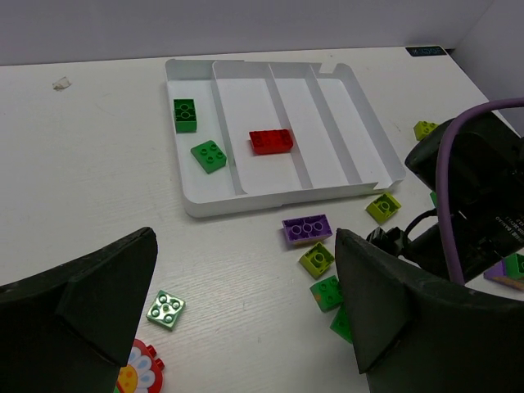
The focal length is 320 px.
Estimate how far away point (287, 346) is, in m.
0.37
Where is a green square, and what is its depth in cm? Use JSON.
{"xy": [166, 309], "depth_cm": 35.5}
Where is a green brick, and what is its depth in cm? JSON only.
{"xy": [208, 153], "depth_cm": 46.1}
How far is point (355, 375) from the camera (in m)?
0.37
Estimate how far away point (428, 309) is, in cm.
6.8
